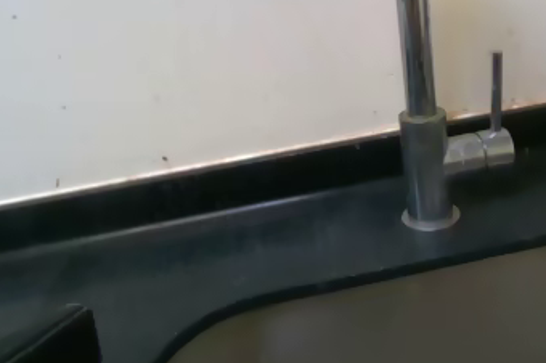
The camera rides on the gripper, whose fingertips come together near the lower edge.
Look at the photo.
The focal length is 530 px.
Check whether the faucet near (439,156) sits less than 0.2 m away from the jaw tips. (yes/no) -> No.
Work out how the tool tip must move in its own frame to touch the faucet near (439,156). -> Right by 0.064 m, then down by 0.122 m, then forward by 0.307 m.
